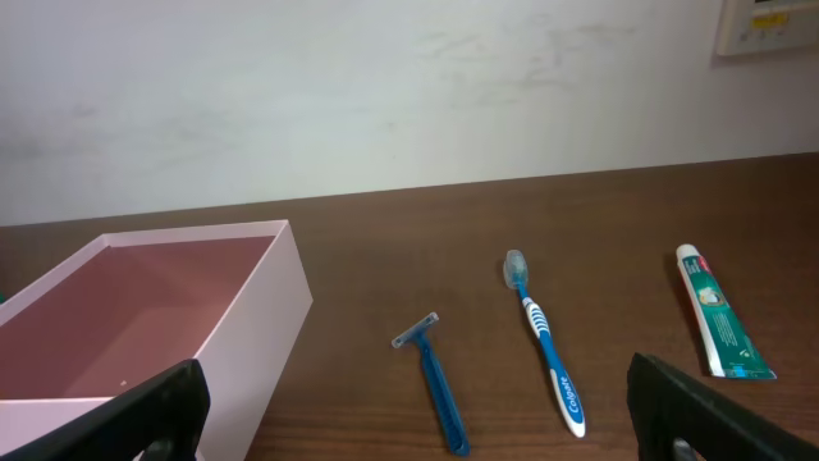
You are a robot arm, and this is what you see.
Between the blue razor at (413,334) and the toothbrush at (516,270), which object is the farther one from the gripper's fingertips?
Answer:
toothbrush
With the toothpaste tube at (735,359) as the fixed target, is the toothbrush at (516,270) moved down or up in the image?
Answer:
down
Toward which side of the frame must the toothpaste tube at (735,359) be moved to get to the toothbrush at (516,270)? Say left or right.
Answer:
left
